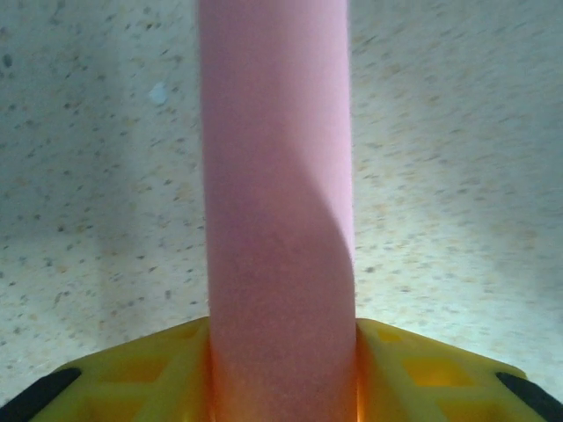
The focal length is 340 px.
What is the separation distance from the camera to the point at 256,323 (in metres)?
0.075

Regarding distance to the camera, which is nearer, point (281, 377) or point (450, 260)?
point (281, 377)

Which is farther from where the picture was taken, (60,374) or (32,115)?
(32,115)

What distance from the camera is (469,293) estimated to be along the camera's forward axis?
0.197 m

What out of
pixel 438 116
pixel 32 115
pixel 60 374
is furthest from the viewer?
pixel 438 116

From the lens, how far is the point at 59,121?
0.152 metres

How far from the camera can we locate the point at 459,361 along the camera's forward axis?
0.067 metres

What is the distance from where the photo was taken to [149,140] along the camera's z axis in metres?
0.160

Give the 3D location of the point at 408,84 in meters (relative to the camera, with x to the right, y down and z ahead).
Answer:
(0.069, -0.068, 0.185)

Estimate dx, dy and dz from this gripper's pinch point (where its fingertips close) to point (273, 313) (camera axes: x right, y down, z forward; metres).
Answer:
(-0.003, -0.012, -0.018)

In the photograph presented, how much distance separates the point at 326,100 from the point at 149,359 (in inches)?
2.67

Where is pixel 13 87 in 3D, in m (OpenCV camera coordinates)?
(-0.117, -0.054, 0.148)

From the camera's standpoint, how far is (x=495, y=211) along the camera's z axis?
19.9cm

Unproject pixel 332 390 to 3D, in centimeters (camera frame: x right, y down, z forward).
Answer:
(1.2, 4.2, 7.8)

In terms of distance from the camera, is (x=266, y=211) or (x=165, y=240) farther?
(x=165, y=240)

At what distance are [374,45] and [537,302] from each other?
0.595 ft

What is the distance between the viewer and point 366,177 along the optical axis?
0.598ft

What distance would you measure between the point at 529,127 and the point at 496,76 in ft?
0.119

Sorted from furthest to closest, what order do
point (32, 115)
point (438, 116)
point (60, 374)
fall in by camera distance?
point (438, 116), point (32, 115), point (60, 374)

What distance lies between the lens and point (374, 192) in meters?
0.183

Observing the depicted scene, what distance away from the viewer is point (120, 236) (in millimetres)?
159

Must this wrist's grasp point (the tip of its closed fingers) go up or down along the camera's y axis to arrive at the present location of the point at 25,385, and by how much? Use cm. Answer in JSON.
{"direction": "down", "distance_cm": 4.5}

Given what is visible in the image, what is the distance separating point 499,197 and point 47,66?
24.4cm

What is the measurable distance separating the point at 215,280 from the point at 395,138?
14.2cm

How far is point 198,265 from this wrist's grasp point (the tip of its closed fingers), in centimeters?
8.5

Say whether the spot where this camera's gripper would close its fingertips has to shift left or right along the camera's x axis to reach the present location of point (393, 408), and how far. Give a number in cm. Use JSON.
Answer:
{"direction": "right", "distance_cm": 1.8}

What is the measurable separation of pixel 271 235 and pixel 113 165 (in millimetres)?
115
